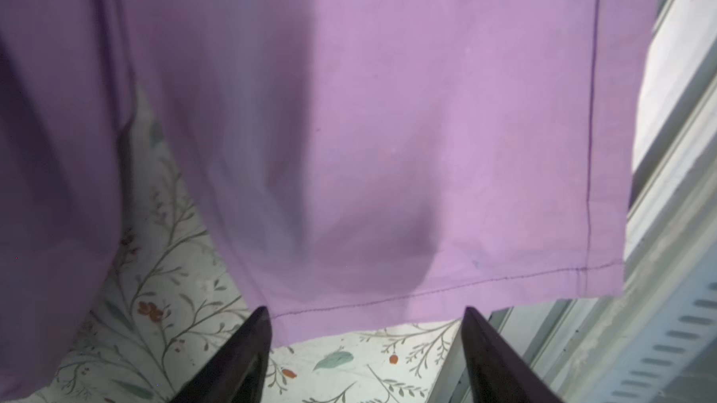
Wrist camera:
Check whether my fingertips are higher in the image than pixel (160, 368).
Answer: yes
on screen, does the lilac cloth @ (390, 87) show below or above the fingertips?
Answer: above
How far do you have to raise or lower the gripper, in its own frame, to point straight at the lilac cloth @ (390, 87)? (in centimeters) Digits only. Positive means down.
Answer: -6.9
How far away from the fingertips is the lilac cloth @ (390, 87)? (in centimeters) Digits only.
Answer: 7.9
